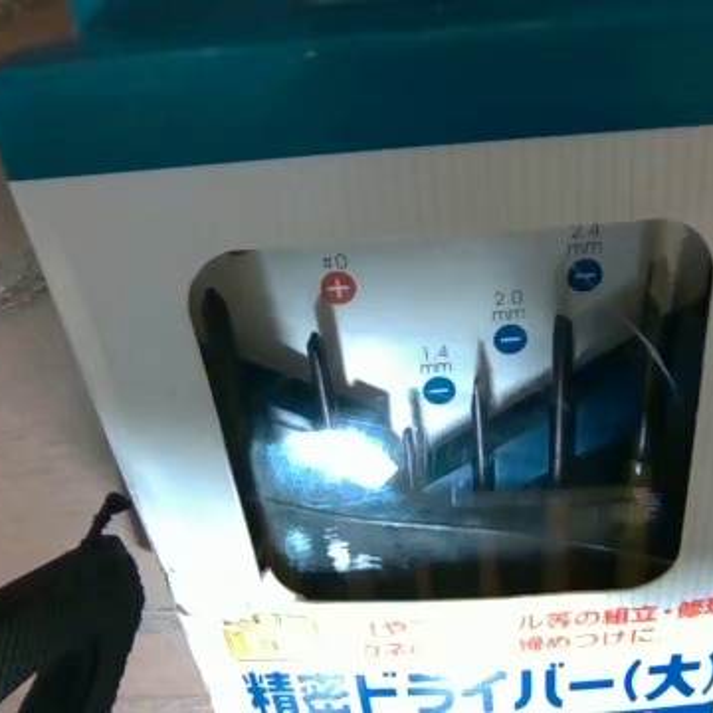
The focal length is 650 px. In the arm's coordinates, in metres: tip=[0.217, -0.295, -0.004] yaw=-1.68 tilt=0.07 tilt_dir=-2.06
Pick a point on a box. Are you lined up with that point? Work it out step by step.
Box: at (492, 561)
Going straight down, the gripper lands at: (438, 589)
Offset right in the image ≈ 0.005 m
Offset up in the image ≈ 0.016 m
Image right, in the arm's axes = (cos(yaw), sin(yaw)) = (cos(-1.68), sin(-1.68)) = (-0.109, -0.994)
Image up, in the arm's axes = (-sin(yaw), cos(yaw)) = (0.994, -0.109)
Move = offset right · image right + offset up · image up = 0.005 · (-0.109, -0.994) + 0.016 · (0.994, -0.109) = (0.015, -0.007) m
New position = tip + move = (0.217, -0.295) + (0.015, -0.007) = (0.232, -0.302) m
Distance to move = √(0.015² + (-0.007)²) = 0.017 m
Lined up (within 0.02 m)? 0.017 < 0.02, so yes
